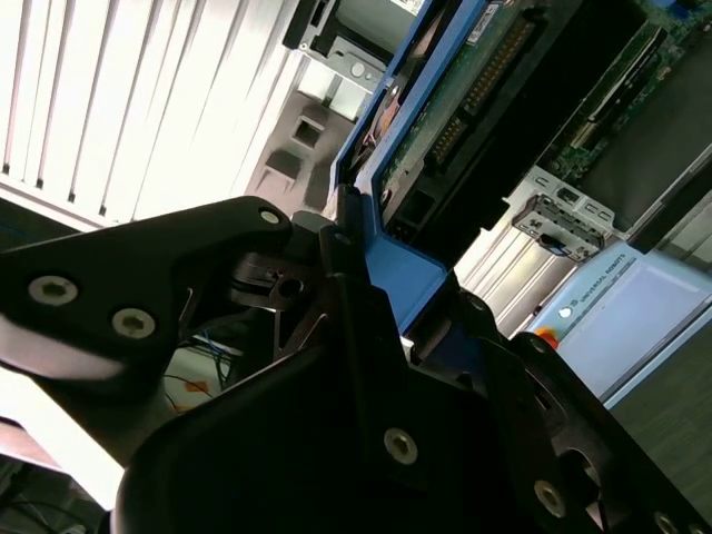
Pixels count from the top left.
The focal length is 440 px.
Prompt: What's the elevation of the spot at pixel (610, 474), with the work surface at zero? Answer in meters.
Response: 0.457 metres

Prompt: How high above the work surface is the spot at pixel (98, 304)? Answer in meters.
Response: 0.462 metres

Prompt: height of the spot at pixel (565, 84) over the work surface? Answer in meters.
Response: 0.396 metres

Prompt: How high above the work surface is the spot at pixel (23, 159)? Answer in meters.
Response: 0.000 metres

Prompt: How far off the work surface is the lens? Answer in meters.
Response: 0.518 metres

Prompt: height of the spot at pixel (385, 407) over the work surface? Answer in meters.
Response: 0.467 metres

